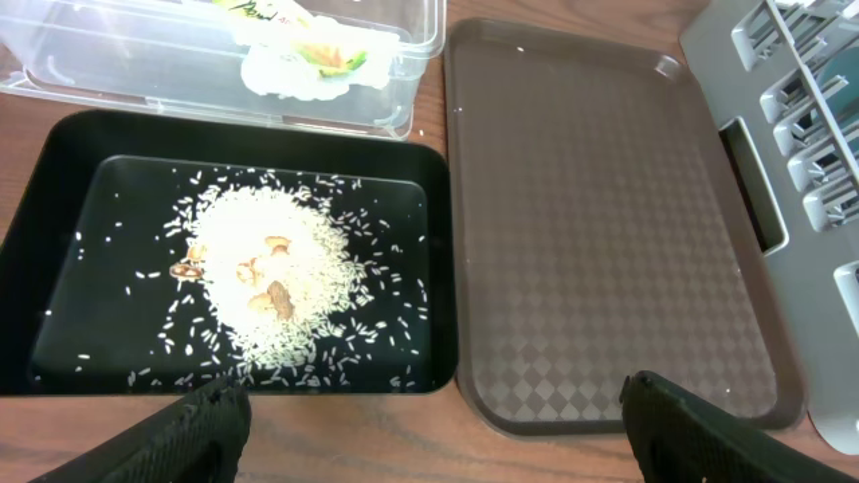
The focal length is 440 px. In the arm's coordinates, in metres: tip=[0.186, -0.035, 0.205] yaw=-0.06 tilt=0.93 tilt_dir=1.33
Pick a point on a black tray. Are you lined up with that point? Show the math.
Black tray: pixel (121, 163)
Where the gripper would land if it went straight down: (354, 432)
Gap right in the picture ~ -0.187 m
Gap up in the picture ~ 0.181 m
Picture right, in the arm's axes = (cos(yaw), sin(yaw)) = (cos(-0.06), sin(-0.06)) = (0.998, -0.060)
Picture up, in the arm's axes = (-sin(yaw), cos(yaw)) = (0.060, 0.998)
Move = gap right * picture right + gap up * picture up = -0.187 * (0.998, -0.060) + 0.181 * (0.060, 0.998) = (-0.176, 0.192) m
New position = tip + move = (0.186, -0.035) + (-0.176, 0.192) = (0.010, 0.157) m
Length of the move = sqrt((-0.176)**2 + 0.192**2) = 0.260 m
Lined up (within 0.02 m)? 0.260 >= 0.02, so no
